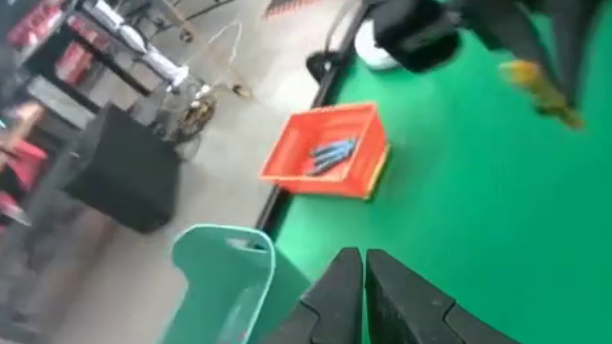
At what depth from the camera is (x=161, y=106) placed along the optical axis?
349.8cm

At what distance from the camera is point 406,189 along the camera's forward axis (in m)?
0.486

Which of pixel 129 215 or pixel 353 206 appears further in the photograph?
pixel 129 215

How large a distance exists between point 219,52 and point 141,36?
23.59 inches

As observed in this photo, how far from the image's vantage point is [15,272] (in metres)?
2.738

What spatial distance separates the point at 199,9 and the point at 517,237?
4760 millimetres

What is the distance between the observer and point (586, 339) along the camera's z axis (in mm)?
298

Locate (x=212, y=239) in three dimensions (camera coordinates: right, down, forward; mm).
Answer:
(-105, 76, 485)

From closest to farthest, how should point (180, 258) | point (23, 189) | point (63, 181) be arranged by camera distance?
1. point (180, 258)
2. point (63, 181)
3. point (23, 189)

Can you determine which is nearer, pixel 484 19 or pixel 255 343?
pixel 484 19

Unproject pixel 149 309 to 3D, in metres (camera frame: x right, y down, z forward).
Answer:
(-0.798, 0.700, 2.172)

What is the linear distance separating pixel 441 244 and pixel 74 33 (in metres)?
3.474

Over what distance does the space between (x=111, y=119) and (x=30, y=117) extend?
1.396 feet

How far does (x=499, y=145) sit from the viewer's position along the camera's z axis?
0.440m

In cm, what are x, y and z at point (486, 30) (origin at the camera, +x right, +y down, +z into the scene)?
(10.4, -8.1, 24.5)

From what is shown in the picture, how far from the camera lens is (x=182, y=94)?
3.491 metres

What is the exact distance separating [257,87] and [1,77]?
1757mm

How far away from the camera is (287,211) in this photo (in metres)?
0.593

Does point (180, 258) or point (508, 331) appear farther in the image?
point (180, 258)

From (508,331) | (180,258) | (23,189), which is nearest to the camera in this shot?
(508,331)

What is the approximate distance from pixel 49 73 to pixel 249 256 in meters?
3.115

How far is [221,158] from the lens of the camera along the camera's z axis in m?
2.592

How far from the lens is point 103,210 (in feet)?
7.902
